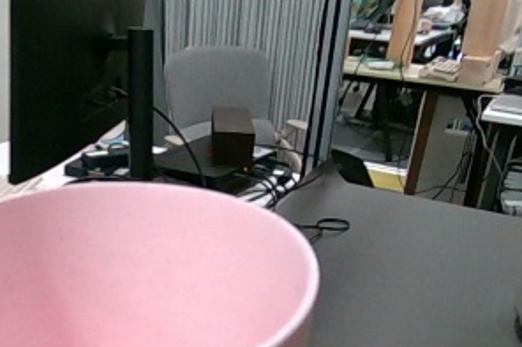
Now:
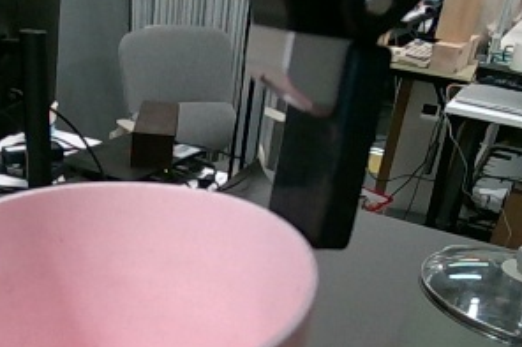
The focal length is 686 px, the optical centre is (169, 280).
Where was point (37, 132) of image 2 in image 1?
[142, 127]
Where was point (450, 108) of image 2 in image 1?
[486, 115]
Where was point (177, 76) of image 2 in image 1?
[218, 94]
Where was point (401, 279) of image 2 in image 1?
[493, 257]
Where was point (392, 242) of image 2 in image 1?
[473, 227]
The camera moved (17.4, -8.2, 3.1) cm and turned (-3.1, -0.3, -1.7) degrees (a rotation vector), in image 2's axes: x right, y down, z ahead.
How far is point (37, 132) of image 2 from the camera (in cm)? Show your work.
Match in image 1: (142, 127)
Lens distortion: small
Corrected for the turn = (142, 127) rotated by (3.1, 0.3, 1.7) degrees = (150, 87)
Shift in x = 150 - 37 = 113 px
Pixels from centre = 150 - 169 = -19 px
Depth = (focal length * move right - pixels from centre * move ahead) / shift = (686 * 17.4 - (-19) * 3.1) / 113 = (11936.4 - (-58.9)) / 113 = 11995.3 / 113 = 106.2 cm
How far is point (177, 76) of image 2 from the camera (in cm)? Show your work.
Match in image 1: (218, 94)
Lens distortion: small
Corrected for the turn = (218, 94) rotated by (3.1, 0.3, 1.7) degrees = (229, 55)
Shift in x = 229 - 177 = 52 px
Pixels from centre = 229 - 169 = 60 px
Depth = (focal length * move right - pixels from centre * move ahead) / shift = (686 * 17.4 - 60 * 3.1) / 52 = (11936.4 - 186) / 52 = 11750.4 / 52 = 226.0 cm
